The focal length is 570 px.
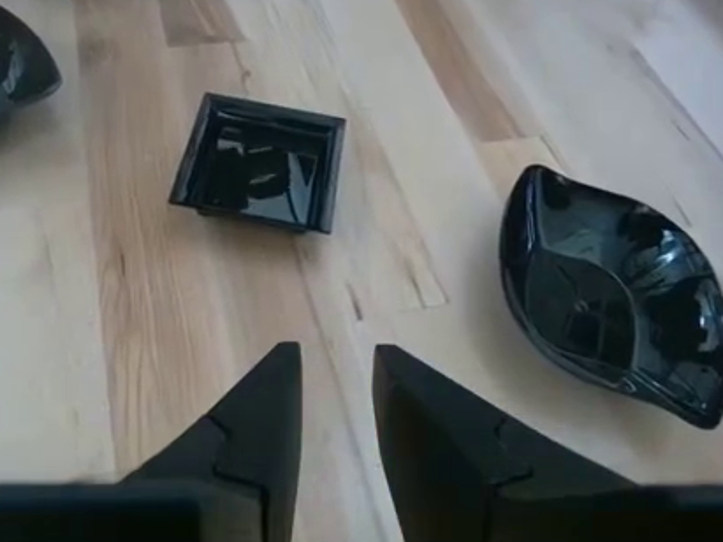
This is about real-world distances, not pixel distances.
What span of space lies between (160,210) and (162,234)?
0.01m

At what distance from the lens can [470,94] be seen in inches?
11.84

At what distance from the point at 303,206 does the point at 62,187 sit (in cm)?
9.9

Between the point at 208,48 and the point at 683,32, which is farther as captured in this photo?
the point at 683,32

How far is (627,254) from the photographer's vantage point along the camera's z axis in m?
0.24

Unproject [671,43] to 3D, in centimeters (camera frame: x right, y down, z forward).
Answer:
(18.0, -13.4, 36.1)

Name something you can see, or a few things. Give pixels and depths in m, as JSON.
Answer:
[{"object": "square plate", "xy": [259, 162], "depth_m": 0.237}, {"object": "wavy-rimmed plate", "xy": [618, 292], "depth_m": 0.229}]

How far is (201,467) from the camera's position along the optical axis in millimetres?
60

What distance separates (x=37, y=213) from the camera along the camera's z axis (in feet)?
0.69

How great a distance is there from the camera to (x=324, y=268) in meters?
0.23

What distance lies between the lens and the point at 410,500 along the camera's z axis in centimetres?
8.6

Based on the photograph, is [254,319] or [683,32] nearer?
[254,319]

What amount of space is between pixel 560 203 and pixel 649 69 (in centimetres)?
15.6

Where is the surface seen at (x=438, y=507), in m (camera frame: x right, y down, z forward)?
(0.010, 0.030, 0.076)

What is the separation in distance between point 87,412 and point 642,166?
27.4 cm

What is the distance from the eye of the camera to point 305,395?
0.20 m

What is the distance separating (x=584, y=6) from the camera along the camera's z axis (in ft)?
1.20

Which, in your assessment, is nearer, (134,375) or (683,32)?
(134,375)
